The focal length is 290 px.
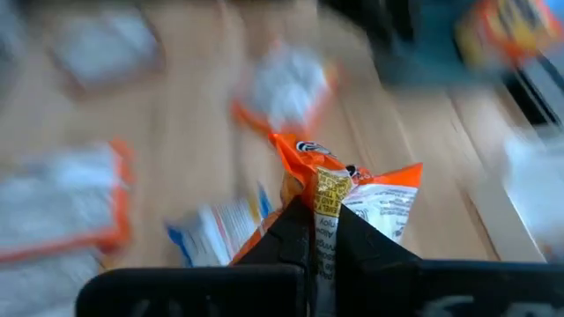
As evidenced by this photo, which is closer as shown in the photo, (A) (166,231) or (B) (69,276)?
(B) (69,276)

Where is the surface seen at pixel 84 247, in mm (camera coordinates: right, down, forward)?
(-193, 85, 268)

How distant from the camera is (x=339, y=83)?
0.411 meters

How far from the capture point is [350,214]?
0.283 ft

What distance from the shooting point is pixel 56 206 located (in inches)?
10.88

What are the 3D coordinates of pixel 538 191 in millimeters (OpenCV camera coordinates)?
(298, 39, 337)

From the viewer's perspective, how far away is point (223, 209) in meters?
0.278

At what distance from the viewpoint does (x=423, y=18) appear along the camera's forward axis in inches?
17.08

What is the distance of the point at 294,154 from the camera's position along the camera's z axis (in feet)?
0.351

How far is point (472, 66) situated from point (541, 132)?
0.124 metres

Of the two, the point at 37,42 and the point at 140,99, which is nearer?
the point at 140,99

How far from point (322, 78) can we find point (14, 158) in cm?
38.3

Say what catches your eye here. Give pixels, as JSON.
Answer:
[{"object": "orange plastic ramen packet", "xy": [348, 199]}]

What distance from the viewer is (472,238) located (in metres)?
0.311

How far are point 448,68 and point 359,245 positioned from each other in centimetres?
43.8

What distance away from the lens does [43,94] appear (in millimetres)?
381

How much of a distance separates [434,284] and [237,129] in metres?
0.347

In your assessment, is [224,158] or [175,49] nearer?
[224,158]
